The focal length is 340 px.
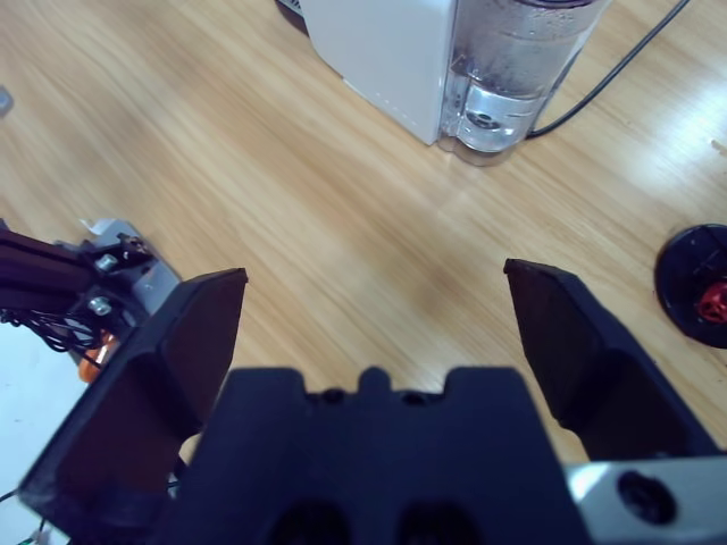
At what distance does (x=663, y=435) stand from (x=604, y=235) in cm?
30.3

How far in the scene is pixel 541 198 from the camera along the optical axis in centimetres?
32.2

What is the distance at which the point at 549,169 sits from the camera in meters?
0.33

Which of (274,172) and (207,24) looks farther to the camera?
(207,24)

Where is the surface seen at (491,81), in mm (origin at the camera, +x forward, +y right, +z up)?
(235, 83, 145)

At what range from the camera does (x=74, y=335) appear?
0.988 feet

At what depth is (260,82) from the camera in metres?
0.37

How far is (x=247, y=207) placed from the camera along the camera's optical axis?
0.35 metres

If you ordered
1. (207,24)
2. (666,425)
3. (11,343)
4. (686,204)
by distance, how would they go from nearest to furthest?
(666,425), (686,204), (11,343), (207,24)

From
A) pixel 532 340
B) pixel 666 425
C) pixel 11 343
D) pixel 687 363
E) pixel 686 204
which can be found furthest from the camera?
pixel 11 343

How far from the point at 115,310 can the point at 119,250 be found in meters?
0.06

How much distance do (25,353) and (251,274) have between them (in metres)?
0.26

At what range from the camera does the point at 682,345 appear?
0.940 ft

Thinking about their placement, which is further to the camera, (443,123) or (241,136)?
(241,136)

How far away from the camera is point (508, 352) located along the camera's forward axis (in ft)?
0.98

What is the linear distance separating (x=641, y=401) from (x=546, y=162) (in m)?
0.32

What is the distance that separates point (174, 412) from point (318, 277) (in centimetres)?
24.5

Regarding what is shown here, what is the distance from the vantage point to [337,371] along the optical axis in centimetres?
31.0

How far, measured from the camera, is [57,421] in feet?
1.07

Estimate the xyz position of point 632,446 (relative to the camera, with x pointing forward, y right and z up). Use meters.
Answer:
(0.072, 0.056, -0.034)

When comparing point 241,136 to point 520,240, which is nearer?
point 520,240

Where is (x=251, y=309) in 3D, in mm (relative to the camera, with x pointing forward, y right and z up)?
(328, -118, -20)

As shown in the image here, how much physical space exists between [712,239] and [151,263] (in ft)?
1.71
